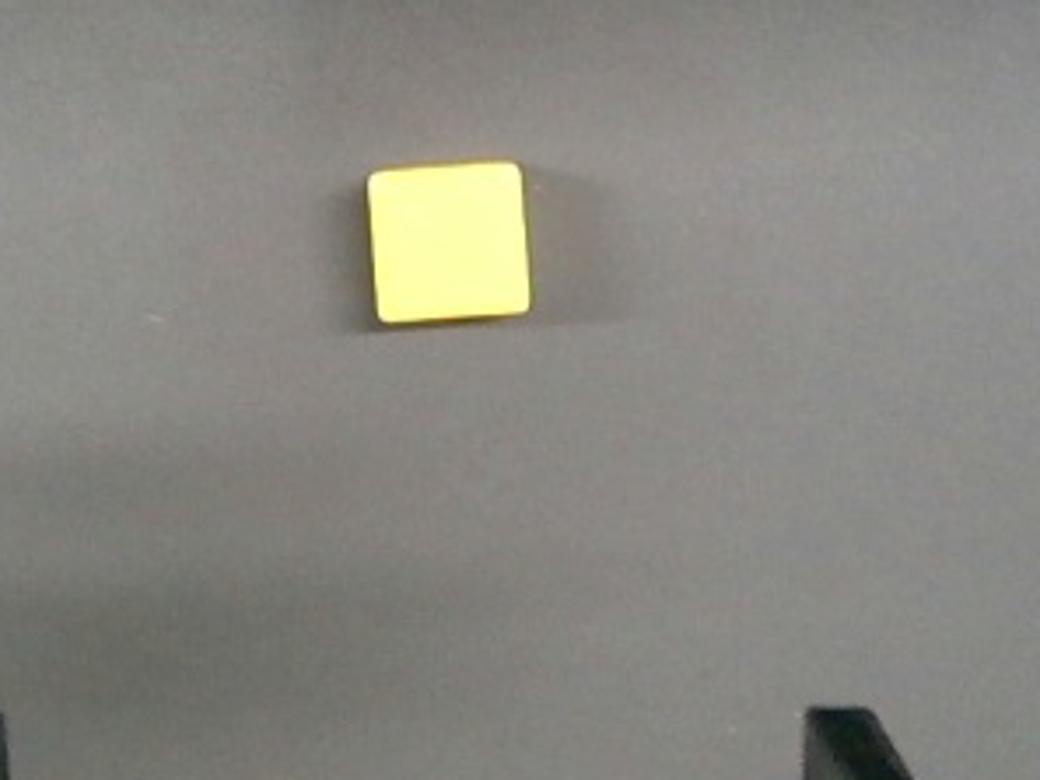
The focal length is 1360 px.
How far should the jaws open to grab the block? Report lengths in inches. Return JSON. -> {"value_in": 2.0}
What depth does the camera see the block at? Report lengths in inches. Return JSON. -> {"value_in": 17.6}
